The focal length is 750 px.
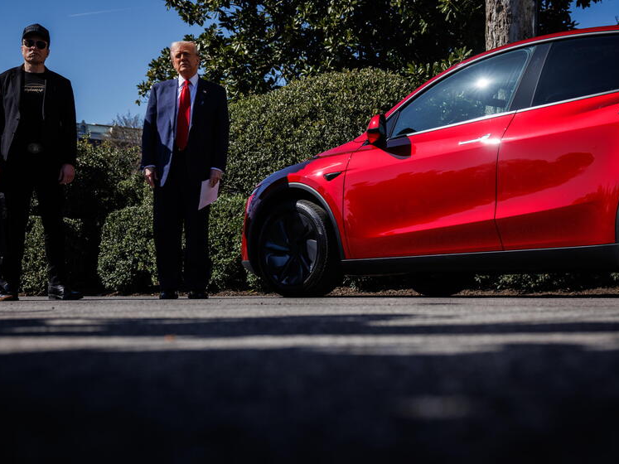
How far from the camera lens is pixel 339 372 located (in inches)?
74.5

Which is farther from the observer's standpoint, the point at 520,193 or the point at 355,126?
the point at 355,126

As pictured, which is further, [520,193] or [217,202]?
[217,202]

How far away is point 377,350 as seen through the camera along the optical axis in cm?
223

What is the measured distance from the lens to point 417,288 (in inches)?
263

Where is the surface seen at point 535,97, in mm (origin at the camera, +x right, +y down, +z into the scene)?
(1470, -875, 4867)

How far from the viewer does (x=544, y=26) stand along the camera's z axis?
1520 cm

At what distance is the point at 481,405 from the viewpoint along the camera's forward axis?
1479 mm

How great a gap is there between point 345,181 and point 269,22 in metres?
10.2

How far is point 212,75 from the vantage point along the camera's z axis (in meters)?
14.9

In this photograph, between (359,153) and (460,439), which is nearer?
(460,439)

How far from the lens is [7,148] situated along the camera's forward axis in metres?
6.17

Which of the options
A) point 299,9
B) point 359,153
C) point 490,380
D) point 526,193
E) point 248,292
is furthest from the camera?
point 299,9

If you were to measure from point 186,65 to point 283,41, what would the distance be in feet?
28.6

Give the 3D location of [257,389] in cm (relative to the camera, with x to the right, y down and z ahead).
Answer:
(-12, 35, 167)

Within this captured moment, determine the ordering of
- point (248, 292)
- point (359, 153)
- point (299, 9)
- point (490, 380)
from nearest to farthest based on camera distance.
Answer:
point (490, 380)
point (359, 153)
point (248, 292)
point (299, 9)

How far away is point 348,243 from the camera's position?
5.65 meters

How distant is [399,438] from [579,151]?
363 centimetres

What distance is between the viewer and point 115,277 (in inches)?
380

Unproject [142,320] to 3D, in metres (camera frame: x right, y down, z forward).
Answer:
(-0.76, 0.40, 3.40)

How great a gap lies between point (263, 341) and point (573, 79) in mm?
3228

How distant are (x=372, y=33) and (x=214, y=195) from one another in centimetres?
947

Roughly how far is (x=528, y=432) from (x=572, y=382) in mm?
481
